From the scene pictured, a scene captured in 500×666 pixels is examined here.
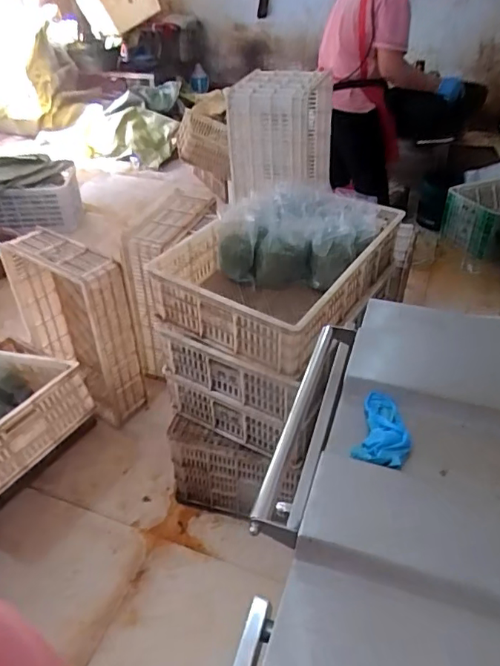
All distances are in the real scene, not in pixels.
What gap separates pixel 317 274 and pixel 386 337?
552mm

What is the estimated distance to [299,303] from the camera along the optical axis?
160.7 cm

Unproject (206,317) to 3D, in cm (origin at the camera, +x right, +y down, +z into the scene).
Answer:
(-11.1, -3.9, 133.9)

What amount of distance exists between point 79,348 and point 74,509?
71.6cm

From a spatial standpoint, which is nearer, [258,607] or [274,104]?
[258,607]

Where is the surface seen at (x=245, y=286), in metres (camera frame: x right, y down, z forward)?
(-0.012, -0.142, 1.602)

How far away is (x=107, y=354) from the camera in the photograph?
186.3 cm

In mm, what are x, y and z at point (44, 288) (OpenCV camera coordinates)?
(-835, -183, 2128)

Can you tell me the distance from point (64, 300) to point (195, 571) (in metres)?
1.183

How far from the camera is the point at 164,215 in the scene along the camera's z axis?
2076mm

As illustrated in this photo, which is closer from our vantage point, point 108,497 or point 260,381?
point 260,381

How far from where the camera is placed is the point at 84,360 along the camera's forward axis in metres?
2.259

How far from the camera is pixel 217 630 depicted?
1451mm

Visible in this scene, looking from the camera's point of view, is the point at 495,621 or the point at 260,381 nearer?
the point at 495,621

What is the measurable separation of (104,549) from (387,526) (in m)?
1.299

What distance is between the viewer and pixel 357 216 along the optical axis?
1626 mm

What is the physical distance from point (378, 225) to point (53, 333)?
55.68 inches

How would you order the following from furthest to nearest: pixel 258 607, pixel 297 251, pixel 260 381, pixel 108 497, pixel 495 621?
pixel 108 497 → pixel 297 251 → pixel 260 381 → pixel 258 607 → pixel 495 621

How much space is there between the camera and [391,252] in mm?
1658

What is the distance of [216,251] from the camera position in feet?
5.420

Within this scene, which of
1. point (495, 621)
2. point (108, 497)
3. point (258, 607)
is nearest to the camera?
point (495, 621)

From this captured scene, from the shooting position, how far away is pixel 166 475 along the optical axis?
1.829 metres

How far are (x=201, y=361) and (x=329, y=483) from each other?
2.667ft
